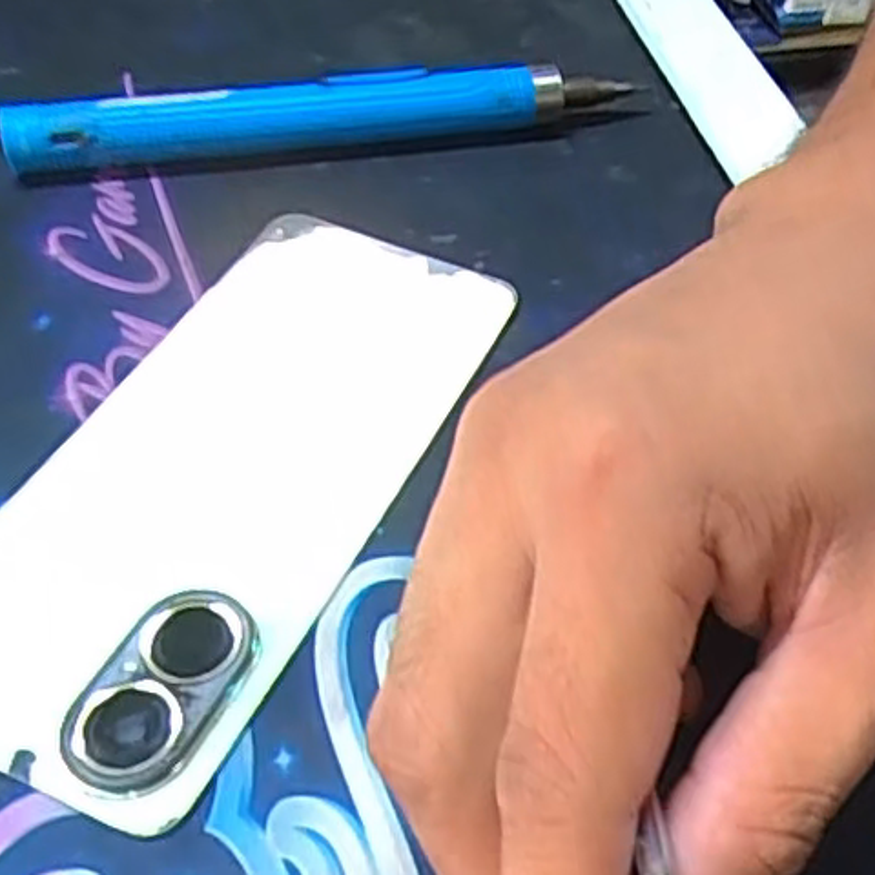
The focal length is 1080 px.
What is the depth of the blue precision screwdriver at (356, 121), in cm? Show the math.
Edges: (0, 146), (639, 88)
Actual span across the view ≈ 19.0 cm
Span in the image = √((639 - 0)² + (146 - 88)²) = 642 px
Depth = focal length × actual span / span in the image = 1080 × 19.0 / 642 = 32.0 cm
